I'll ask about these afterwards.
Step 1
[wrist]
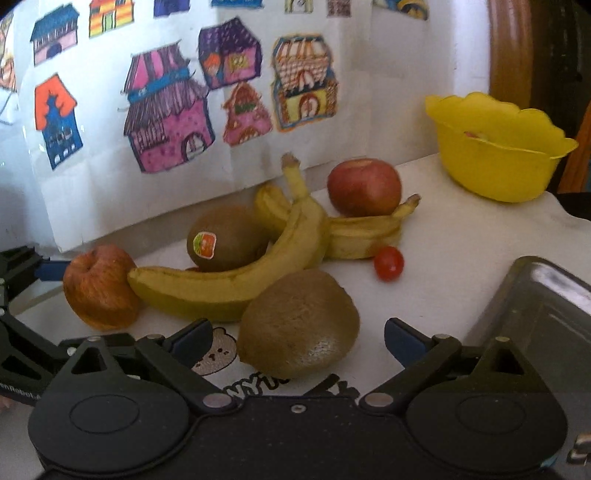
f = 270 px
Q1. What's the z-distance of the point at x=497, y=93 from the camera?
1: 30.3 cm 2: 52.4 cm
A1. 1: 30.3 cm

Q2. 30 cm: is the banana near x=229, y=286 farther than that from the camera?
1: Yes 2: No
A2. 2: No

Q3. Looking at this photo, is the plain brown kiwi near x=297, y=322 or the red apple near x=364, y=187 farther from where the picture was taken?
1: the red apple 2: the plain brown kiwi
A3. 1: the red apple

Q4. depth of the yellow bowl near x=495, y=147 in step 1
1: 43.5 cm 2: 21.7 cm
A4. 2: 21.7 cm

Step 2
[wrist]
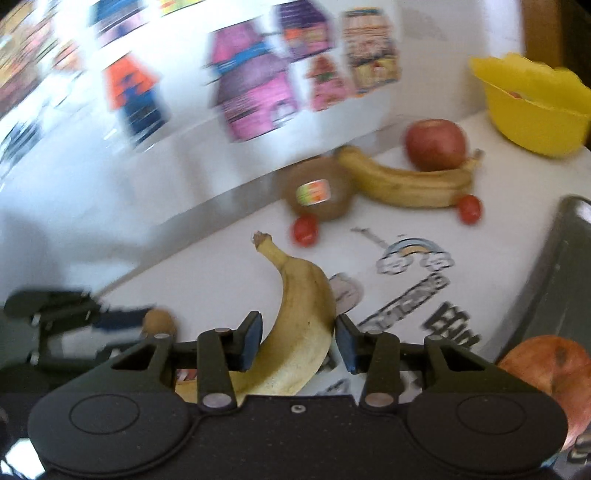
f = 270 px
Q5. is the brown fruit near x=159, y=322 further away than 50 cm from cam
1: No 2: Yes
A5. 1: No

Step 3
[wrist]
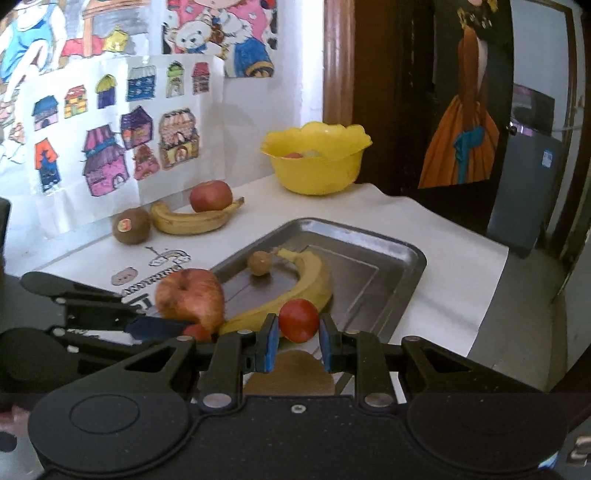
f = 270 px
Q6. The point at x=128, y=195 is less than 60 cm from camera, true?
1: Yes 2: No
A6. 1: Yes

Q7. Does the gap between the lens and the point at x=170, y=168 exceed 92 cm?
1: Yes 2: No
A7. 2: No

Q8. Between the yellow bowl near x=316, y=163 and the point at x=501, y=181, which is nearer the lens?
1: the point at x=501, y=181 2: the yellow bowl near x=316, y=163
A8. 2: the yellow bowl near x=316, y=163

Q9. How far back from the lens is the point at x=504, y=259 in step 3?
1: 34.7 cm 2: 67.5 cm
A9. 1: 34.7 cm

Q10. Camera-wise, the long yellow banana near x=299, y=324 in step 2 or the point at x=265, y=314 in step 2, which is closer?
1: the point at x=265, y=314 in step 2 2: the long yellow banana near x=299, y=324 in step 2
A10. 2: the long yellow banana near x=299, y=324 in step 2

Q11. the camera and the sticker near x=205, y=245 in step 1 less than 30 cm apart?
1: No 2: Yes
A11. 2: Yes

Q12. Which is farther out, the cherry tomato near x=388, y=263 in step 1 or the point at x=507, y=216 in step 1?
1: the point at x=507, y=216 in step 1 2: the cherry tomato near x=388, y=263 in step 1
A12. 1: the point at x=507, y=216 in step 1

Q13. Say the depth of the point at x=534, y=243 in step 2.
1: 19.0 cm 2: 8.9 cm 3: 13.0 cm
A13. 1: 19.0 cm

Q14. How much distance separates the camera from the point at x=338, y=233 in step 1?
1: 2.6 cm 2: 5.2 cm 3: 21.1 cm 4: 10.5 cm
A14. 3: 21.1 cm

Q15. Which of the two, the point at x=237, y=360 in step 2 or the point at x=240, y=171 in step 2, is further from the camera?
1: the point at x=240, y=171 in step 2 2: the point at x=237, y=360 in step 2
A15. 1: the point at x=240, y=171 in step 2

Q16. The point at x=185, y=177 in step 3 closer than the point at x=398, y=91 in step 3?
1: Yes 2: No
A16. 1: Yes

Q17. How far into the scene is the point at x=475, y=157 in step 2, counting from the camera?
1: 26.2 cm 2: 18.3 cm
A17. 1: 26.2 cm

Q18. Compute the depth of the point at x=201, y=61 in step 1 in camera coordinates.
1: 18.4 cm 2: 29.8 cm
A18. 1: 18.4 cm

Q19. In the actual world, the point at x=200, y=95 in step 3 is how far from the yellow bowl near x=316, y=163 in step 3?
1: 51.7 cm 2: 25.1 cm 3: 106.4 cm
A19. 2: 25.1 cm

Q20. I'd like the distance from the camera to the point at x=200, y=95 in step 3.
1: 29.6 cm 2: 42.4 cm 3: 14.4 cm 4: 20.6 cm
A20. 2: 42.4 cm

